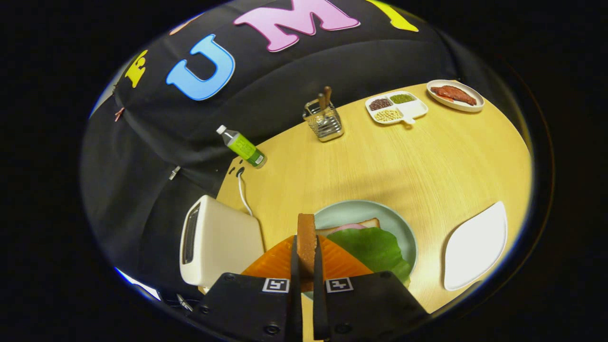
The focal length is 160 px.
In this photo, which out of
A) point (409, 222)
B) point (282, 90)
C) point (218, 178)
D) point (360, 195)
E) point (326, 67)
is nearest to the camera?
point (409, 222)

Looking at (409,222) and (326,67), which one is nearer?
(409,222)

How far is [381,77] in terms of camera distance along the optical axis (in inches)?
15.75

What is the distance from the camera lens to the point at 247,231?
27.8 centimetres

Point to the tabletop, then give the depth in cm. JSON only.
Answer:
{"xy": [403, 161], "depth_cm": 25.4}

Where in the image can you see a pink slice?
(348, 226)

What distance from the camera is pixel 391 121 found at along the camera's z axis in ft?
1.00

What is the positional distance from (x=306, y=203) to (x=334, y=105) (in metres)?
0.43

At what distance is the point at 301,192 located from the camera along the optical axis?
1.144ft

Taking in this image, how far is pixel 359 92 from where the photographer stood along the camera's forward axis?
18.36 inches

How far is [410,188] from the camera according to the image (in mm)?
222

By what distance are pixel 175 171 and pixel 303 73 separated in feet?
3.11

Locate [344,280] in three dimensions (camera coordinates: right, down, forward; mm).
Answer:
(20, 65, 65)

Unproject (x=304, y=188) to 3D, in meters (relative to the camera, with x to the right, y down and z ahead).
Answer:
(-0.009, 0.029, 0.353)

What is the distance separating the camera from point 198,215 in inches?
8.24

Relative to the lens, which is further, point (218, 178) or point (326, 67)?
point (218, 178)

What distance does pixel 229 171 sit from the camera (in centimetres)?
66.7

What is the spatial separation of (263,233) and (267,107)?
20.04 inches

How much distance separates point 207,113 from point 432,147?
802mm
